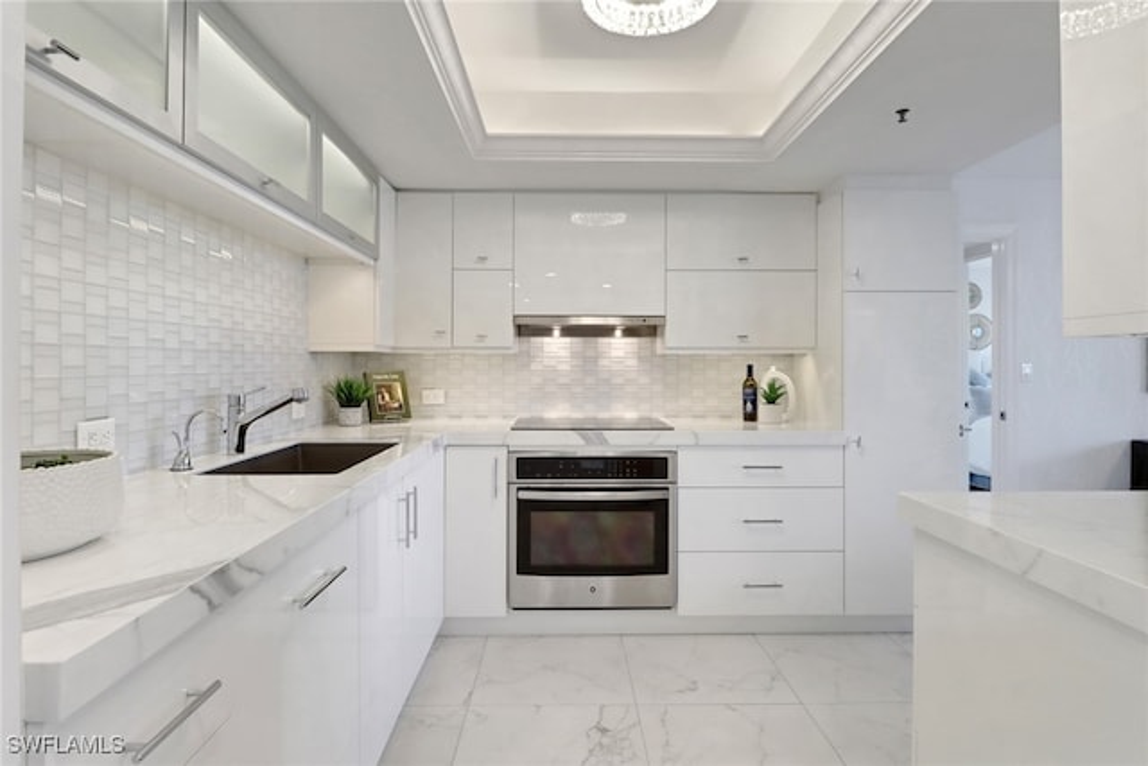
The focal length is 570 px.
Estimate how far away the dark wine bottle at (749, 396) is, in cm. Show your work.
Edges: (749, 363), (749, 423)
True size ≈ 31.1 cm
Apparent size = 423 − 363 = 60 px
Distance = focal length × true size ÷ apparent size = 570 × 31.1 ÷ 60 = 295.4 cm
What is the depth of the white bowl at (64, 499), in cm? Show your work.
Edges: (55, 449), (55, 555)
True size ≈ 15.3 cm
Apparent size = 555 − 449 = 106 px
Distance = focal length × true size ÷ apparent size = 570 × 15.3 ÷ 106 = 82.3 cm
